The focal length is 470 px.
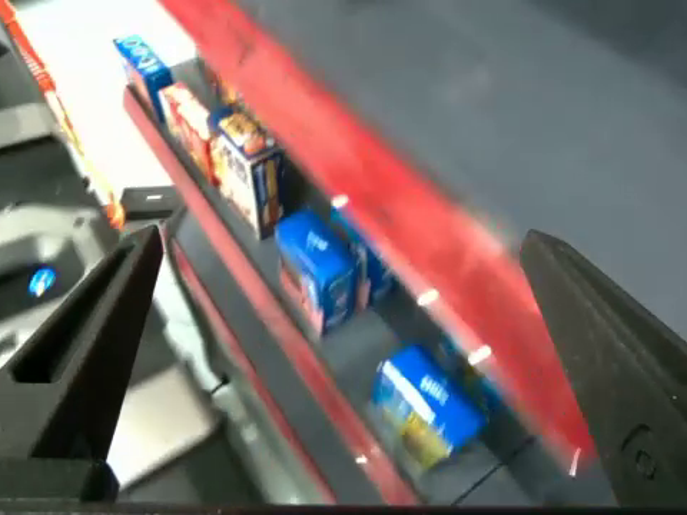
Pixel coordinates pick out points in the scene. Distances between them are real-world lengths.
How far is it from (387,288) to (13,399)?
1.707 ft

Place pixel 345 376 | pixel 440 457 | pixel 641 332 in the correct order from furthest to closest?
1. pixel 345 376
2. pixel 440 457
3. pixel 641 332

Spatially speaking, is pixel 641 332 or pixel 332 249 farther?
pixel 332 249

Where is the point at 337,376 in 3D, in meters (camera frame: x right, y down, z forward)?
(-0.009, 0.137, 0.536)

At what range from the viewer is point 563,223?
0.194 metres

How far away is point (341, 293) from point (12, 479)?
0.459 meters

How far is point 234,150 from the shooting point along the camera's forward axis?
536 millimetres

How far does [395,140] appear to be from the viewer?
0.712 feet

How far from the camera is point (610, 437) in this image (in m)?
0.091

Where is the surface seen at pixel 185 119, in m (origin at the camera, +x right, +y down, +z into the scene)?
(-0.206, -0.179, 0.592)

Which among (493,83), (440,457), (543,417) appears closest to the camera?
(543,417)

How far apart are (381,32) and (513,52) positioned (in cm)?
7.0

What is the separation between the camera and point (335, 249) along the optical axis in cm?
49.5

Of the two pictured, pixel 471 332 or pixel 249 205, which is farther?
pixel 249 205

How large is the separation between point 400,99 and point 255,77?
93mm

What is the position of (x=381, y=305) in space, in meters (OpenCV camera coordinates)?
(0.044, 0.059, 0.581)

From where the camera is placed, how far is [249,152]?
1.728 ft

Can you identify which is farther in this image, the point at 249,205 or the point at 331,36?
the point at 249,205

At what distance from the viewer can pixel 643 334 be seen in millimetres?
89

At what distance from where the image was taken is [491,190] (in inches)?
7.96

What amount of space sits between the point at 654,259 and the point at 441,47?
146 mm

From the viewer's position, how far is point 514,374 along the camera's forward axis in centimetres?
19.5

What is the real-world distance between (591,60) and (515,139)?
0.073 meters
